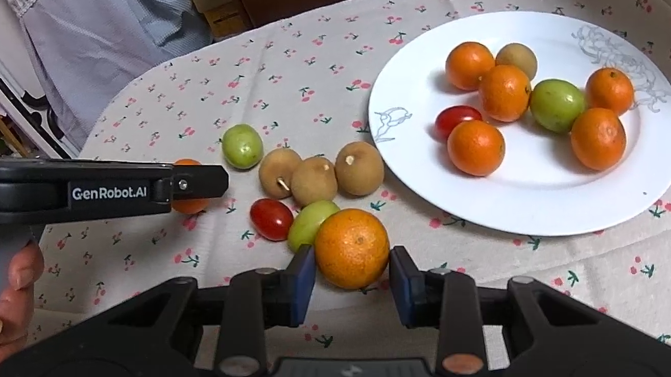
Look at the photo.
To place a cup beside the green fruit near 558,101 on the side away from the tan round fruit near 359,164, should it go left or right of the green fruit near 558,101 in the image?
right
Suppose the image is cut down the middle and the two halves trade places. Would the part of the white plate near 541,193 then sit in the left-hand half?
yes
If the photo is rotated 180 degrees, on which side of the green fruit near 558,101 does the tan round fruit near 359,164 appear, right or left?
right
